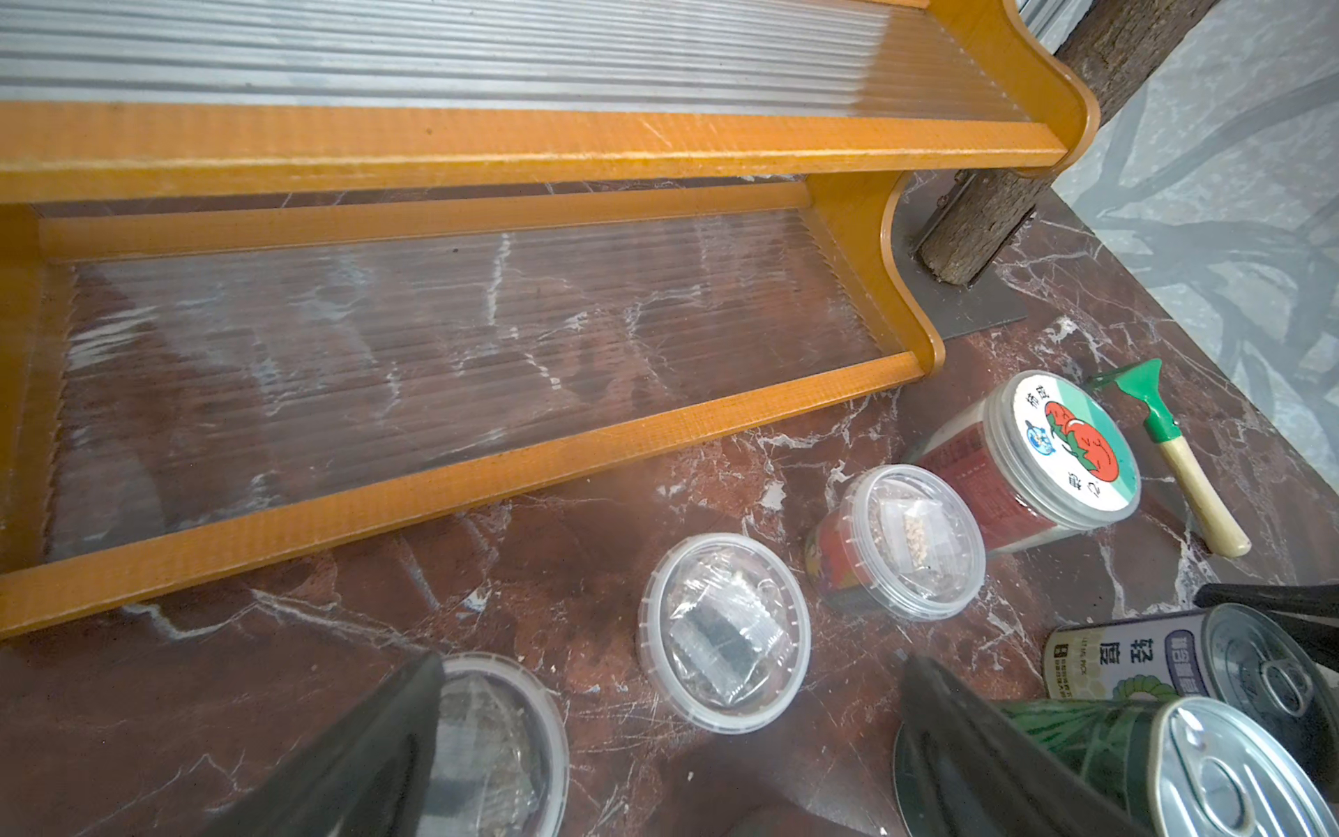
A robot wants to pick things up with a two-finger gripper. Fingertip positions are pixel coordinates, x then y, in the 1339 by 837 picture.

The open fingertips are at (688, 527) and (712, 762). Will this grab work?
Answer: Yes

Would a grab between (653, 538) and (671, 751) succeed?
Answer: Yes

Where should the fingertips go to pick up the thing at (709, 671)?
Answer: [[679, 528], [734, 757]]

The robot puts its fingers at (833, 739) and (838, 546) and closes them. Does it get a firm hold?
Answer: No

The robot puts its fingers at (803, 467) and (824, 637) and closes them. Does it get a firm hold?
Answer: No

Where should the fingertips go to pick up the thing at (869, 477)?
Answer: [[840, 469], [921, 646]]

